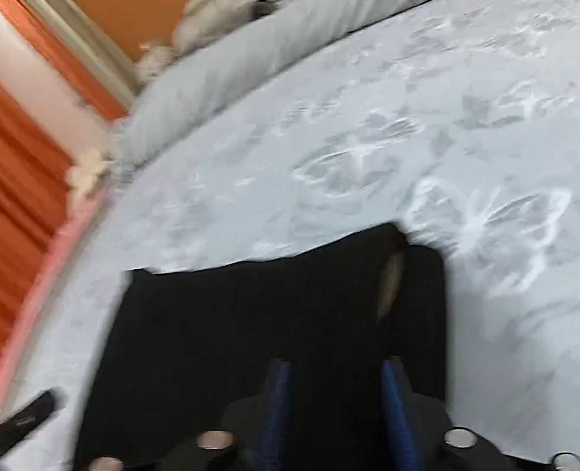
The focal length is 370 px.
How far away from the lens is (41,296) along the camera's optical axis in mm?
1555

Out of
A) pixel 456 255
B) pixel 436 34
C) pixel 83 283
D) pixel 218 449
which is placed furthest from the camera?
pixel 83 283

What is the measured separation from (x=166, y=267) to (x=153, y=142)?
33.58 inches

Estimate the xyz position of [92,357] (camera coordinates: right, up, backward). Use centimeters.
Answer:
(-30.1, -17.0, -46.7)

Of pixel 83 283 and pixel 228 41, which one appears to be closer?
pixel 83 283

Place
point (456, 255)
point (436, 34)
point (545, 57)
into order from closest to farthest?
point (456, 255) → point (545, 57) → point (436, 34)

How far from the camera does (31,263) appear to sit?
6.585ft

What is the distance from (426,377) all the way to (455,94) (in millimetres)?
286

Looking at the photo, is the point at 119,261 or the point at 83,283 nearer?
the point at 119,261

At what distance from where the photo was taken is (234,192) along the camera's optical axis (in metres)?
0.48

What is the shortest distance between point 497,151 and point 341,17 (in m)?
0.70

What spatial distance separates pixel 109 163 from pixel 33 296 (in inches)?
39.01

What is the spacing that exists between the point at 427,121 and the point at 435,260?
0.18m

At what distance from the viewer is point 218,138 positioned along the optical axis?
774mm

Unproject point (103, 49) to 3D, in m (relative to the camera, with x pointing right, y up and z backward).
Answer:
(-1.309, 1.305, -2.053)

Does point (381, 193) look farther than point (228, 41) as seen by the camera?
No

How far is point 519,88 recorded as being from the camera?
0.27m

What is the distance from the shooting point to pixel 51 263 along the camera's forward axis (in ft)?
6.05

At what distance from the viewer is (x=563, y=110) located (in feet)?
0.70

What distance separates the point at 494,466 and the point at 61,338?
0.82 m

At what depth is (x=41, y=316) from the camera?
1.47m

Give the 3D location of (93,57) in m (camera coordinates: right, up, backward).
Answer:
(-1.269, 1.156, -1.884)

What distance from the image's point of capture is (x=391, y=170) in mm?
296
